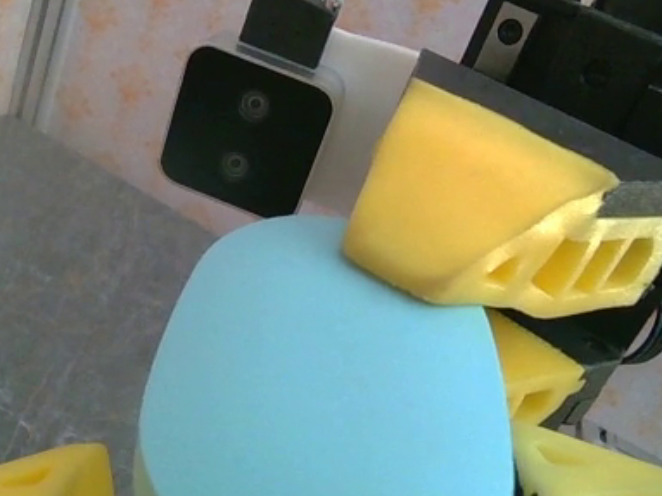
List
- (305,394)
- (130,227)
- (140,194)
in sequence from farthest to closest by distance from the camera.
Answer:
(140,194)
(130,227)
(305,394)

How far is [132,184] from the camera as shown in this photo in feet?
2.834

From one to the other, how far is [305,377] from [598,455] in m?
0.035

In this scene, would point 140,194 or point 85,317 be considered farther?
point 140,194

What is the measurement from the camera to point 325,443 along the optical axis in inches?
2.72

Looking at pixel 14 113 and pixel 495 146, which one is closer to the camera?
pixel 495 146

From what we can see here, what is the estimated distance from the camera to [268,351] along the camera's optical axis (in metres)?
0.077

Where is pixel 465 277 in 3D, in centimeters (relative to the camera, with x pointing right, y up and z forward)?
(1.7, -0.4, 8.9)

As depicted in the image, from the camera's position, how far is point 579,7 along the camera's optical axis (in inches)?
5.88

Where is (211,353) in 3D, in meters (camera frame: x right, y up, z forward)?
(-0.013, -0.012, 0.075)

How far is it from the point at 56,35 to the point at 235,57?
0.732 m

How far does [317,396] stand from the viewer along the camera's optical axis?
7.3 cm

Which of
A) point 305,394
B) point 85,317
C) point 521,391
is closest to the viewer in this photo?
point 305,394

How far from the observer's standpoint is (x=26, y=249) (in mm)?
619

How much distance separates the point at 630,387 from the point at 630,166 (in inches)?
29.27

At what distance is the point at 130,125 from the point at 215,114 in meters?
0.701

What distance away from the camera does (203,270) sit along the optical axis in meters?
0.086

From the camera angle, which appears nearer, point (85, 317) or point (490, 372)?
point (490, 372)

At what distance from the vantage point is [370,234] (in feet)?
0.301

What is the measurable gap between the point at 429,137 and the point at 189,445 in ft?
0.176

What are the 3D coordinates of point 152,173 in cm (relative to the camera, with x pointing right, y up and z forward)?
(-22.7, 9.5, 84.9)

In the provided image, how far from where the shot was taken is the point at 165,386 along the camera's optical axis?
71 mm

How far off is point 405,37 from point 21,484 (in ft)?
2.250
